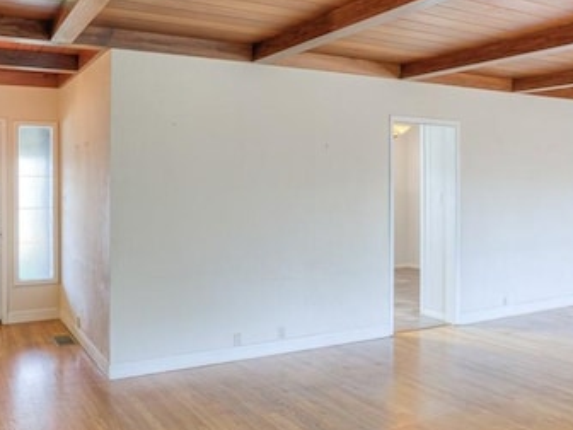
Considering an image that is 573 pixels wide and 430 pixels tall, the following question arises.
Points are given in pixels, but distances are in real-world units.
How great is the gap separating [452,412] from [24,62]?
15.1 ft

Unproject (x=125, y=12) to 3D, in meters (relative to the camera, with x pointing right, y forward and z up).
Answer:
(-1.13, 4.29, 1.40)

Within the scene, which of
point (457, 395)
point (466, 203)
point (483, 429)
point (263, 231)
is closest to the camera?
point (483, 429)

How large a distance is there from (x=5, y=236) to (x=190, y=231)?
280 cm

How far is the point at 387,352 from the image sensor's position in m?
5.47

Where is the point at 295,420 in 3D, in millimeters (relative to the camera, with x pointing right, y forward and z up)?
(58, 3788, -1318)

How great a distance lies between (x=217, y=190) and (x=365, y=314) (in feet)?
6.58

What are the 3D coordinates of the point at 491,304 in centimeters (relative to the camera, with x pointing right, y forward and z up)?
(232, 689, -102)

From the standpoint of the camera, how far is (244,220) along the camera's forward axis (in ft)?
17.0

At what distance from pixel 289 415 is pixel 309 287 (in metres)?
1.81

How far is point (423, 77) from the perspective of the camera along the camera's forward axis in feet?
19.7

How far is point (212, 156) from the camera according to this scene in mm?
5048

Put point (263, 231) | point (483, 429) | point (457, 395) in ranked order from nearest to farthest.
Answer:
point (483, 429) < point (457, 395) < point (263, 231)

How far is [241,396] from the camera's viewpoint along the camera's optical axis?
424 centimetres

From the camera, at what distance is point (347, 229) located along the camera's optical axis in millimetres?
5797

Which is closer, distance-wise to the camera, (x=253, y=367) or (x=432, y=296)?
(x=253, y=367)

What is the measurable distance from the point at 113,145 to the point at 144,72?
629 mm

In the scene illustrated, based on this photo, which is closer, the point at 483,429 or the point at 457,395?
the point at 483,429

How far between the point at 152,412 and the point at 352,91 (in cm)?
348

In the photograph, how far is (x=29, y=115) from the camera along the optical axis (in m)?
6.65

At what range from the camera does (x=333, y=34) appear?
14.1 ft

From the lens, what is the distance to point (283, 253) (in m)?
5.41
